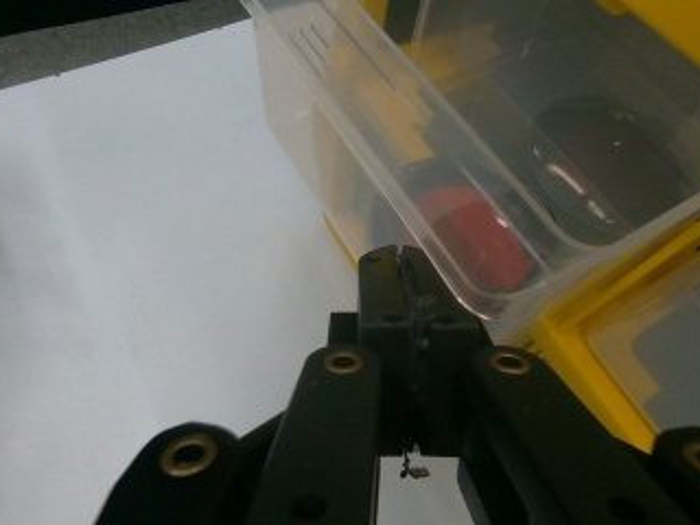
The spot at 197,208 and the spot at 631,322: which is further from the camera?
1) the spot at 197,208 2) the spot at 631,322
1)
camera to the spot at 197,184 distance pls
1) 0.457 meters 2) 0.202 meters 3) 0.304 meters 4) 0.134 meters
3)
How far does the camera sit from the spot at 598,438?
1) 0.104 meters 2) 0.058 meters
2)
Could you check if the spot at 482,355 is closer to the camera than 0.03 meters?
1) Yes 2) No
2)
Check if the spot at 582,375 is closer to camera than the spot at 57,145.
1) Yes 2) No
1)
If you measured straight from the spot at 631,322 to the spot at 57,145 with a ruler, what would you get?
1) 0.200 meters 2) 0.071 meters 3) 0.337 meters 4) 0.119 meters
3)
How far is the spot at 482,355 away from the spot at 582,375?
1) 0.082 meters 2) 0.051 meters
1)
